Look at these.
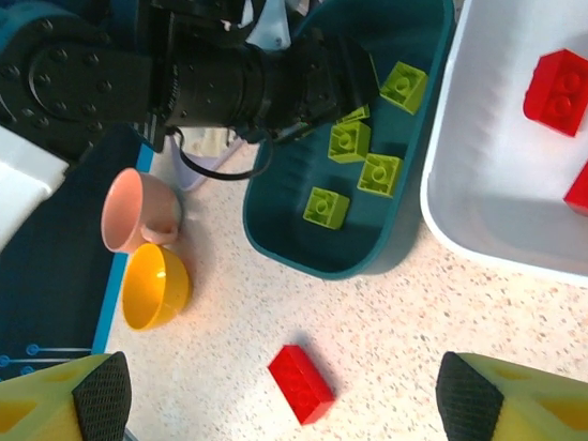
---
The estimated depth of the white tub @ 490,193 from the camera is 31.3 centimetres.
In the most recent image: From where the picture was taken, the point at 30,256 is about 65.6 centimetres away.
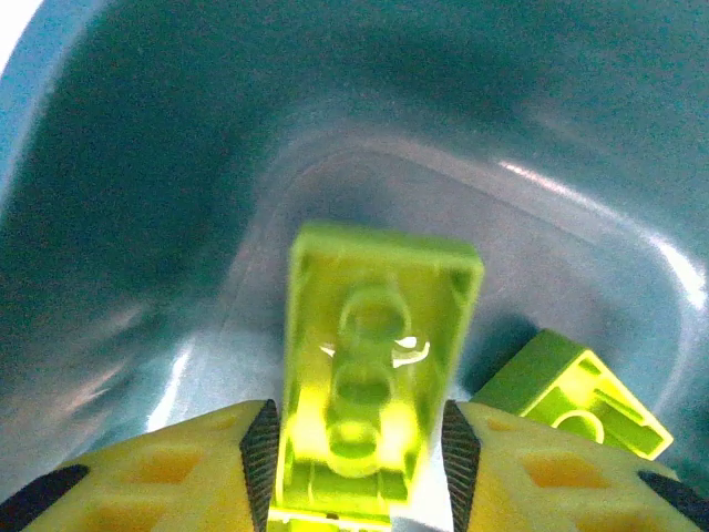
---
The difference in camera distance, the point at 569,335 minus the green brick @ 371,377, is 3.1 centimetres.
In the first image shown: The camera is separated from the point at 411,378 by 32.7 centimetres.
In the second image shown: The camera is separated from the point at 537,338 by 11.5 centimetres.
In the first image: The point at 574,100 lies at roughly 27.4 centimetres from the camera.
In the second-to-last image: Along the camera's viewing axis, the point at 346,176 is 40.7 centimetres out.
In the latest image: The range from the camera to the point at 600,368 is 9.7 centimetres.
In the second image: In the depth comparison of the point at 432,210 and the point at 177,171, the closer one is the point at 177,171.
